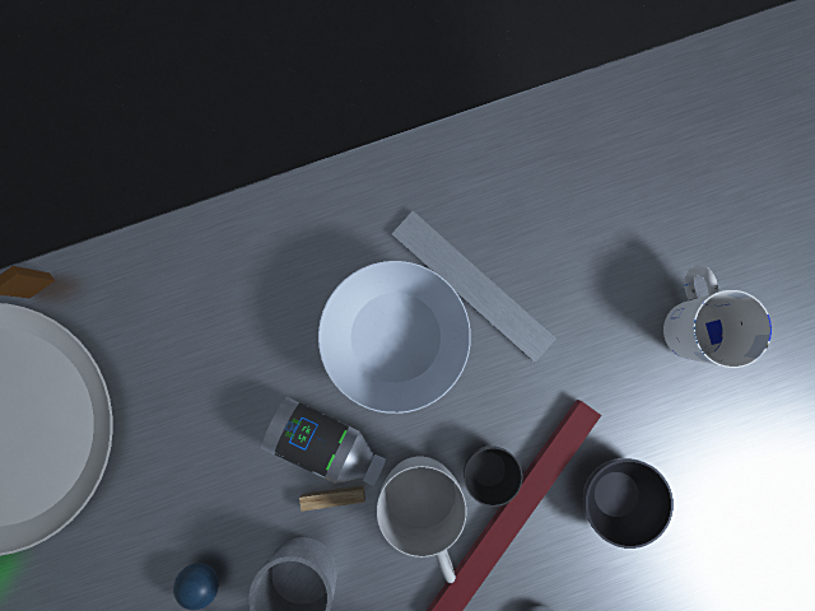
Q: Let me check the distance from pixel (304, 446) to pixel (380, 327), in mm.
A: About 150 mm
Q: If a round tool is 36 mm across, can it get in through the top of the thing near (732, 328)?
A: Yep
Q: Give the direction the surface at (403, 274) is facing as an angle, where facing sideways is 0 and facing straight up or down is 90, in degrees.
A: About 22°
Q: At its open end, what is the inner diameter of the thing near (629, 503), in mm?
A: About 85 mm
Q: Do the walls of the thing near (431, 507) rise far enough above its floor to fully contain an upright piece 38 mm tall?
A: Yep
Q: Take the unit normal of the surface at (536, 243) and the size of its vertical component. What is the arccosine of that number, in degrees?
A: About 0°
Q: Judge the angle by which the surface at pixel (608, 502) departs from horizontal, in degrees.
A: About 0°
